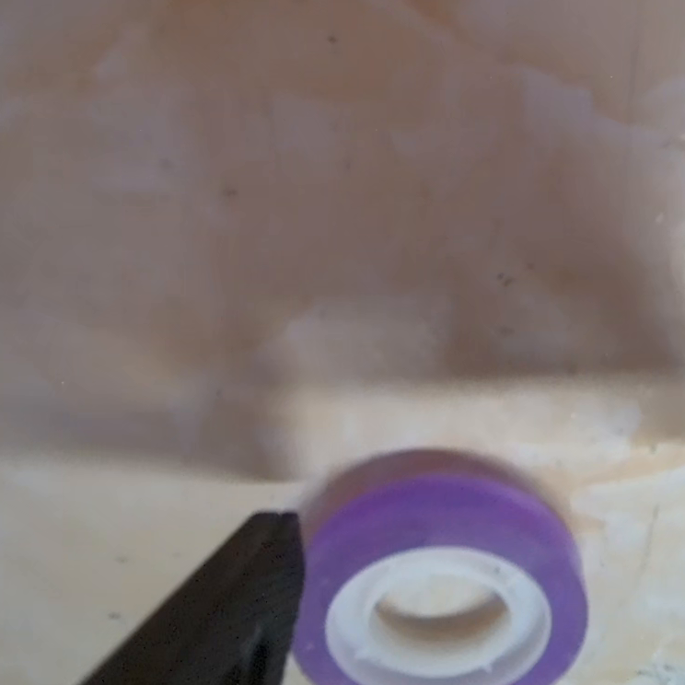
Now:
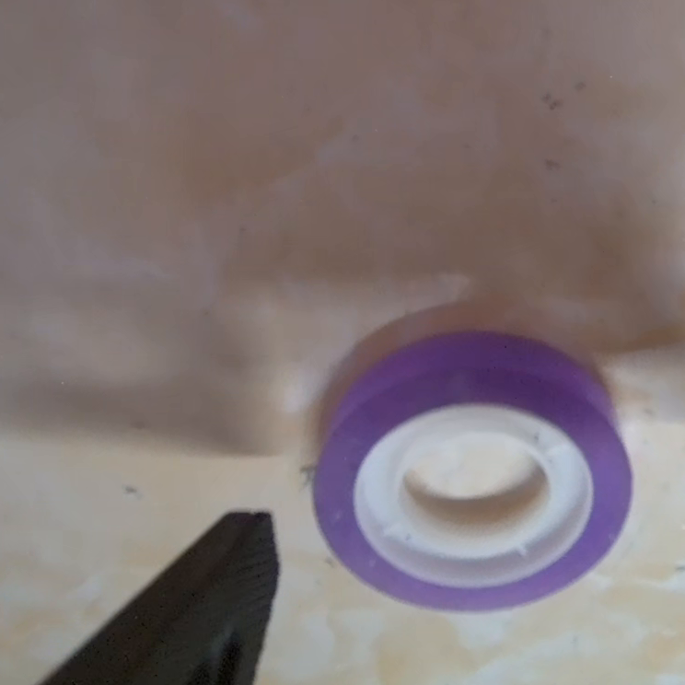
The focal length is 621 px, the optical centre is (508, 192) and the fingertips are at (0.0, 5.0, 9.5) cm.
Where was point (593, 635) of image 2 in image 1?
out of view
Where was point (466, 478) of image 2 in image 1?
[434, 599]
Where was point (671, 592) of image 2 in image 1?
out of view
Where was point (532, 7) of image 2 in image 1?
[484, 203]
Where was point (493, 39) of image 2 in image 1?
[448, 229]
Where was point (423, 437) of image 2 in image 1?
[391, 571]
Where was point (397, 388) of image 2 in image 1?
[366, 530]
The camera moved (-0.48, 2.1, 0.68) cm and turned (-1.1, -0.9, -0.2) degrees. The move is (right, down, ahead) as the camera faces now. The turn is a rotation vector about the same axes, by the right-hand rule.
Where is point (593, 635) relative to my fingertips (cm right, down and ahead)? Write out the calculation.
In image 1: out of view, so can't triangulate
Depth ≈ 13.0 cm
Right of the camera ≈ 1.8 cm
Down from the camera ≈ 8.7 cm
From the fingertips = (right, down, depth) − fingertips = (1.8, 8.7, 13.0) − (0.0, 5.0, 9.5) = (1.8, 3.7, 3.5) cm
Between the fingers? no
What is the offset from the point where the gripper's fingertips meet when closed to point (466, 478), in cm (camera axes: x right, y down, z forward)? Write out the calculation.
In image 1: (434, 599)
Lens distortion: small, but non-square pixels can throw off triangulation
Depth ≈ 11.0 cm
Right of the camera ≈ -0.8 cm
Down from the camera ≈ 4.8 cm
From the fingertips = (right, down, depth) − fingertips = (-0.8, 4.8, 11.0) − (0.0, 5.0, 9.5) = (-0.8, -0.2, 1.5) cm
Between the fingers? maybe
